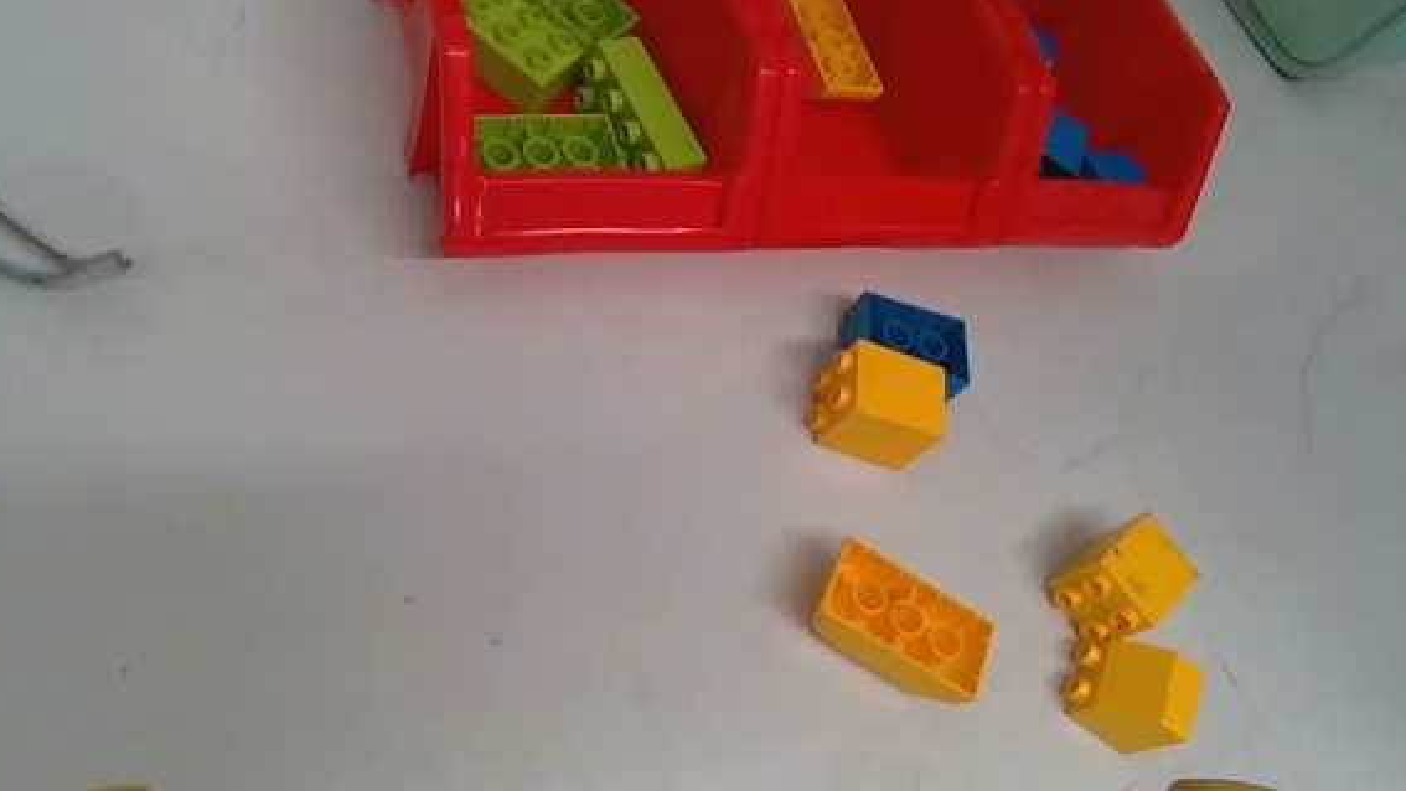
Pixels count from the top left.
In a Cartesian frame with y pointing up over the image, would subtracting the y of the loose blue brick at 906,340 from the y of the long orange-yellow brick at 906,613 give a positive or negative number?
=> negative
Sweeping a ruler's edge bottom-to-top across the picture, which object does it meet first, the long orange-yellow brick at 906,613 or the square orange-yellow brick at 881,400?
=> the long orange-yellow brick
